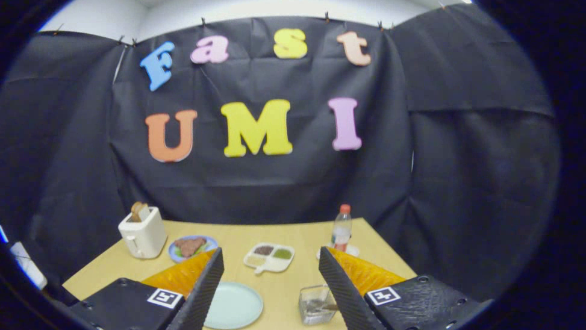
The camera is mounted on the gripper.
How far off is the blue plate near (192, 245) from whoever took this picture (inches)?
Maybe 23.3 in.
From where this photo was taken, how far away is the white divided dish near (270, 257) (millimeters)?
I'd estimate 595 mm.
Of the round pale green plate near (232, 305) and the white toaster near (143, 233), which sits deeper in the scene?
The white toaster is deeper.
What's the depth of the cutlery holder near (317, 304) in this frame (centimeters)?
It's roughly 31.5 cm from the lens.
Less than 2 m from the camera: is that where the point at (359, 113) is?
Yes.
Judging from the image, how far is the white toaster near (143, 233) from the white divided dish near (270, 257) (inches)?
Around 17.6 in, point to point.
